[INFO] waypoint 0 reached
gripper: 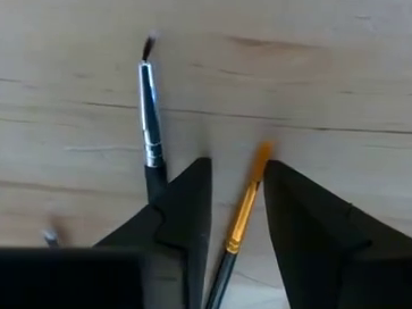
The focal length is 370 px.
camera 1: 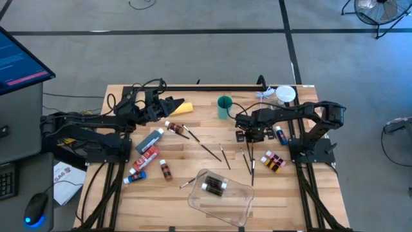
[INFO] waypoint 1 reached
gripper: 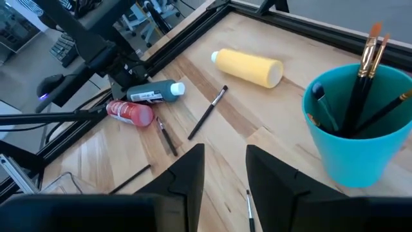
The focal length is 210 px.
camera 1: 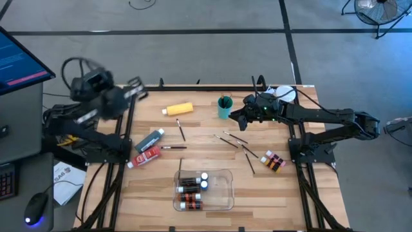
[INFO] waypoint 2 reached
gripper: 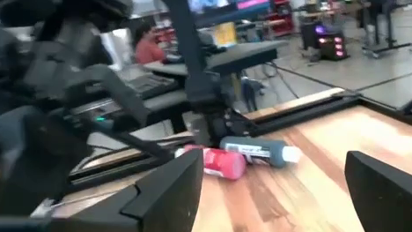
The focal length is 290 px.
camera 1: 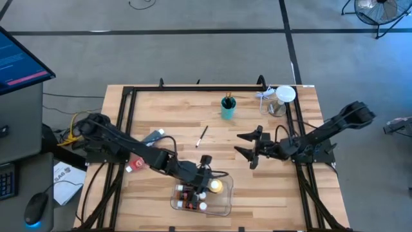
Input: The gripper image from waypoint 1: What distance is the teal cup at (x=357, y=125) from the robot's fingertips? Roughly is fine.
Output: 6 inches
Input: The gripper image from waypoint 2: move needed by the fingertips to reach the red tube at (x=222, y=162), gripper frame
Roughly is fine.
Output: 2 inches left, 8 inches down, 14 inches forward
